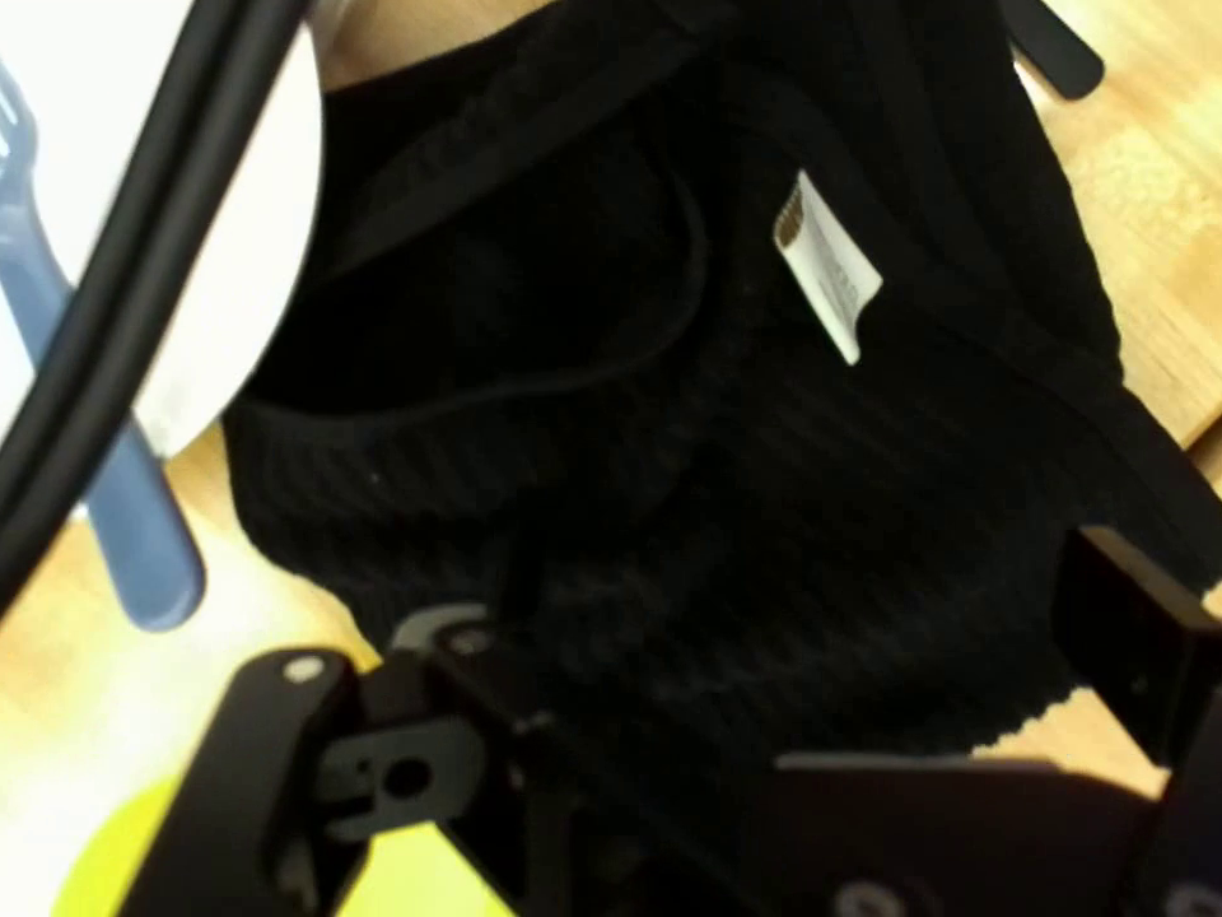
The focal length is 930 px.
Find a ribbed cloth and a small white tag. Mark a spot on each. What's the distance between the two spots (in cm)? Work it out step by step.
Ribbed cloth: pixel (563, 380), depth ~ 23.9 cm
Small white tag: pixel (834, 271), depth ~ 24.8 cm
Gap in the image plane ~ 7.7 cm
Depth gap = 24.8 - 23.9 = 0.9 cm
Total distance = sqrt(gap in the image plane**2 + depth gap**2) = sqrt(7.7**2 + 0.9**2) = 7.8 cm
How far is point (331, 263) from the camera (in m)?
0.23
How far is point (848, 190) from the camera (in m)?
0.24
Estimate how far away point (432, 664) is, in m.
0.11
